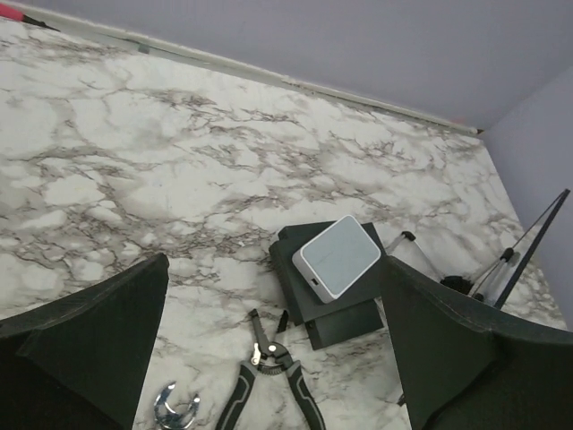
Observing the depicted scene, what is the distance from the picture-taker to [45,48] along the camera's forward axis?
458 millimetres

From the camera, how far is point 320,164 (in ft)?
1.897

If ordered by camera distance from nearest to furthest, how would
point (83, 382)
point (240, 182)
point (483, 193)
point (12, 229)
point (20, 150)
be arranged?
point (83, 382) < point (12, 229) < point (20, 150) < point (240, 182) < point (483, 193)

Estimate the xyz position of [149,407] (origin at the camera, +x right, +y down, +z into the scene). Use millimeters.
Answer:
(-134, 179, 330)

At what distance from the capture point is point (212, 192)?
468 mm

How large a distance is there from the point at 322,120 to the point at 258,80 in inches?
5.25

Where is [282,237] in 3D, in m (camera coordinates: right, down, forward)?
(-0.009, 0.024, 0.462)

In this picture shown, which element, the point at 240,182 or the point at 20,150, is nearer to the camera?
the point at 20,150

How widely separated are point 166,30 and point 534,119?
79.1 centimetres

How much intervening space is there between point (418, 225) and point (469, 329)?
0.569 m

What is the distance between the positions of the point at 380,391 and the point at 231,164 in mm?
362

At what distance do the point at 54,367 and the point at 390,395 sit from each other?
454 mm

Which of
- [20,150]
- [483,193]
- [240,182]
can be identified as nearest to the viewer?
[20,150]

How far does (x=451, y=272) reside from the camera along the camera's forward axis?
0.596 meters

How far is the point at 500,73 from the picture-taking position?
0.721 metres

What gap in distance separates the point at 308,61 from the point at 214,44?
169mm

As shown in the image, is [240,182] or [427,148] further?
[427,148]

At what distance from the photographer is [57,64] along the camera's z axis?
17.95 inches

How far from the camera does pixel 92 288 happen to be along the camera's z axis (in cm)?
10.6

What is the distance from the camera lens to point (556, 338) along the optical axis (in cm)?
6.5

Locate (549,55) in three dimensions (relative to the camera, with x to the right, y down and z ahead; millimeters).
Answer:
(522, -328, 697)

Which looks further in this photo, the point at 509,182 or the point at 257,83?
the point at 509,182

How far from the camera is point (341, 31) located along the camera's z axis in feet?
1.932
